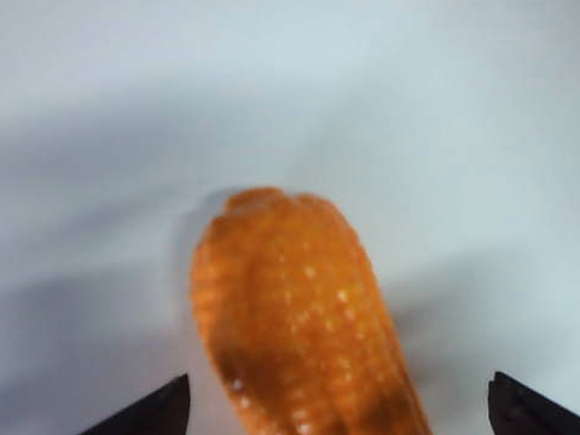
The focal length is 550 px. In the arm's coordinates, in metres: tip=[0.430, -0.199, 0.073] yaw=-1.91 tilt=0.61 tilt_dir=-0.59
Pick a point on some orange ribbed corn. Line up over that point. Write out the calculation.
Orange ribbed corn: at (322, 404)
Going straight down, the gripper lands at: (341, 393)
Error right in the image ≈ -0.005 m
Error up in the image ≈ -0.003 m
Image right, in the arm's axes = (cos(yaw), sin(yaw)) = (cos(-1.91), sin(-1.91)) = (-0.333, -0.943)
Image up, in the arm's axes = (-sin(yaw), cos(yaw)) = (0.943, -0.333)
Move = error right · image right + error up · image up = -0.005 · (-0.333, -0.943) + (-0.003) · (0.943, -0.333) = (-0.001, 0.006) m
Target = tip + move = (0.430, -0.199) + (-0.001, 0.006) = (0.429, -0.193) m
Length of the move = √((-0.001)² + 0.006²) = 0.006 m
Lined up before moving (within 0.02 m)? 0.006 < 0.02, so yes
